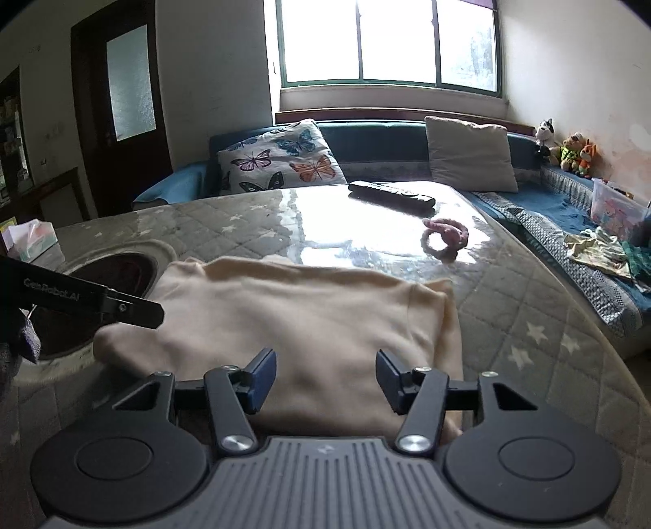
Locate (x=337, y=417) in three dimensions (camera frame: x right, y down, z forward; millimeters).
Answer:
(7, 74, 154)

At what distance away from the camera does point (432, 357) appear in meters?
0.19

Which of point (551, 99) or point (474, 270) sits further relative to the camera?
point (551, 99)

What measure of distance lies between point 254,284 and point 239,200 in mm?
345

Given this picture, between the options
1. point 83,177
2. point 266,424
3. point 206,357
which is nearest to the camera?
point 266,424

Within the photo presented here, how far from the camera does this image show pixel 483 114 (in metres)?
2.14

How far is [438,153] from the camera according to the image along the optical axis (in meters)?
1.63

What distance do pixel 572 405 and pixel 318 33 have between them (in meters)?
2.83

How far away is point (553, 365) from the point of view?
0.18 metres

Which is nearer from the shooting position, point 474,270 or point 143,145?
point 474,270

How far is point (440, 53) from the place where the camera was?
1964 millimetres

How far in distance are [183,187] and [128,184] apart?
1.18 metres

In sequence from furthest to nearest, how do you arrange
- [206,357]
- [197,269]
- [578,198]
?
[578,198]
[197,269]
[206,357]

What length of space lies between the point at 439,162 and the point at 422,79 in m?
1.18

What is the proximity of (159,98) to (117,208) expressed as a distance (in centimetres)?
108.3

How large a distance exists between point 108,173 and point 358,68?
233.2cm

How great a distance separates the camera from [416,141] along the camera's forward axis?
5.479 ft

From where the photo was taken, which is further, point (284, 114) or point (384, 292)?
point (284, 114)

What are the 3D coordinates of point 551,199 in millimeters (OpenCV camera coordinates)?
(1381, -504, 1415)

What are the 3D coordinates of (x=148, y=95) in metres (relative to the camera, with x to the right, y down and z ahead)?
(-1.458, -1.548, 1.830)

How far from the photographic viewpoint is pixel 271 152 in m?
1.49

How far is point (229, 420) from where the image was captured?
65 millimetres

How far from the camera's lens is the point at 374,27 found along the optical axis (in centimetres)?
187.4
